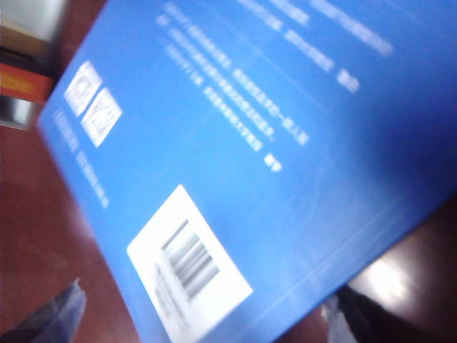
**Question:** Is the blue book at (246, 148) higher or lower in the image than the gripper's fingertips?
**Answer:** higher

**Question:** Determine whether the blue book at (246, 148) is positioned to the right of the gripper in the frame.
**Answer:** yes

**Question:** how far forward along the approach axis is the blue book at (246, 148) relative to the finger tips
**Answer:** 3.4 centimetres

